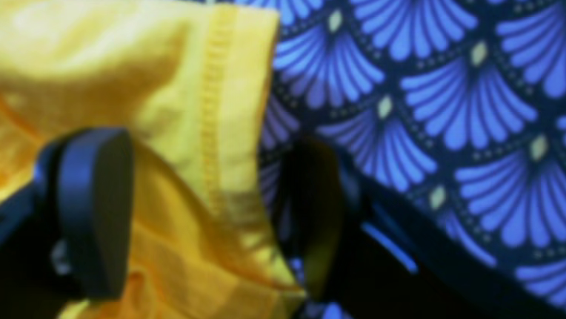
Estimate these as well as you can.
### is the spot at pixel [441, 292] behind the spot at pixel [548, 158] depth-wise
Nope

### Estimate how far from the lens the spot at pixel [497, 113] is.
Around 11.5cm.

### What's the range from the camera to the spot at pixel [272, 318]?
About 9.2cm.

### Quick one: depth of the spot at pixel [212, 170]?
About 8.5cm from the camera.

